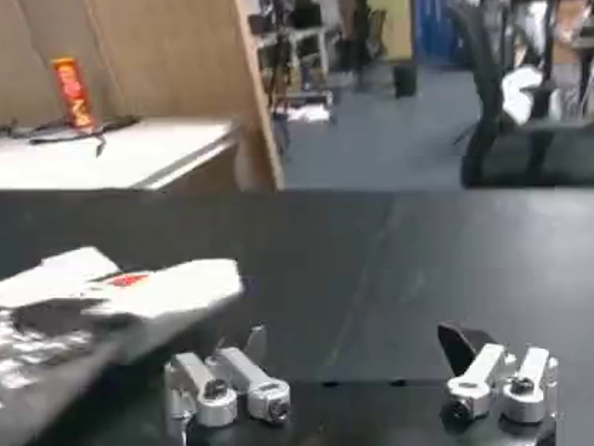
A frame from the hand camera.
For this image, determine the depth of the spot at <93, 65>. I need it in cm. Roughly is fine.
168
Does the spot at <78, 408> lie beyond 50 centimetres of the camera?
No
Which is nearest the camera out of the spot at <404, 287> and the spot at <122, 203>?
spot at <404, 287>
Please tell me whether the spot at <435, 144> or the spot at <205, 41> is farther from the camera.
spot at <435, 144>
Depth to the spot at <246, 218>, please. I need it in cm. Roughly is fine.
64
Not the pixel distance, the real one: how far is the spot at <246, 218> from the spot at <122, 203>? I need it in cm. Roughly is fine.
25
Report the point-to-point distance between the spot at <93, 65> and the spot at <205, 41>. I need it in cm. Roughly is fine.
43
